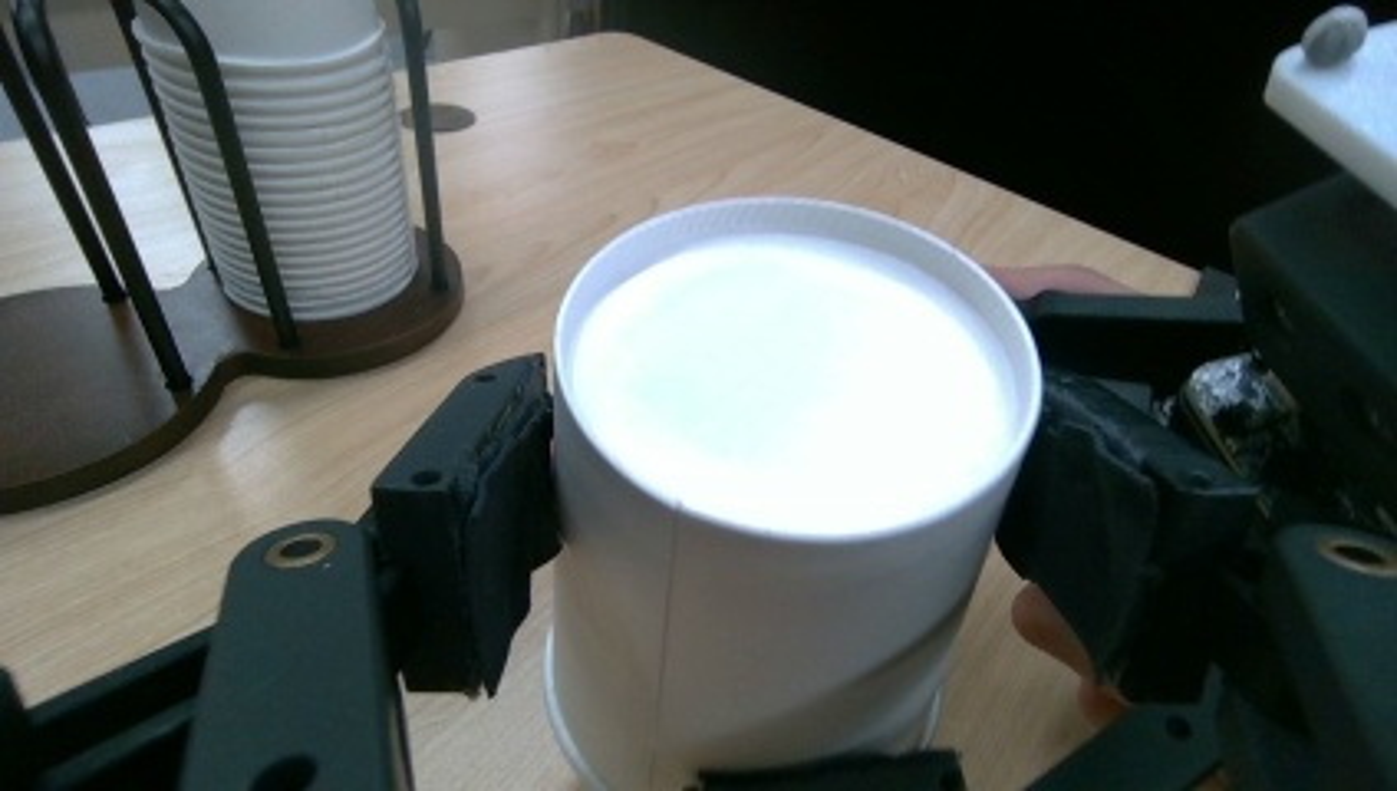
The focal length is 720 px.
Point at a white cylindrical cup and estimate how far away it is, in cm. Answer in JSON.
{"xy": [798, 357], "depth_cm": 8.8}
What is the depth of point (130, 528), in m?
0.216
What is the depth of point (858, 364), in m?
0.087
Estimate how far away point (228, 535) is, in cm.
21.9
